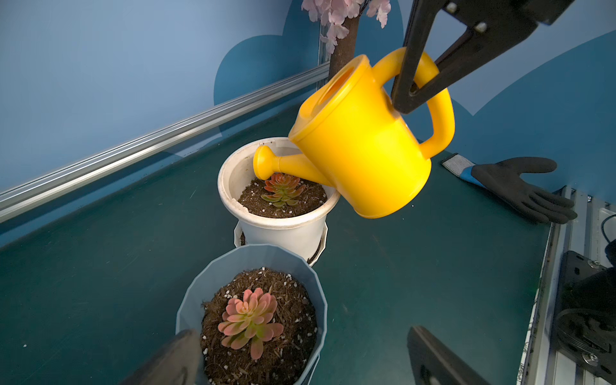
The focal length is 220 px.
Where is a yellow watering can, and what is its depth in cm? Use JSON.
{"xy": [364, 155], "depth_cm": 18.6}
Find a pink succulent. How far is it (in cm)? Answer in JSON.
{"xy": [247, 316], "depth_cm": 21.7}
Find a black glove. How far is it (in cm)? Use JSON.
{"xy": [542, 206], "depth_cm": 43.9}
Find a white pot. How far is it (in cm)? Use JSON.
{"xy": [296, 233], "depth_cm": 26.5}
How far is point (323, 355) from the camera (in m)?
0.28
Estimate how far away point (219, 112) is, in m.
0.51
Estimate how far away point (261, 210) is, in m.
0.30
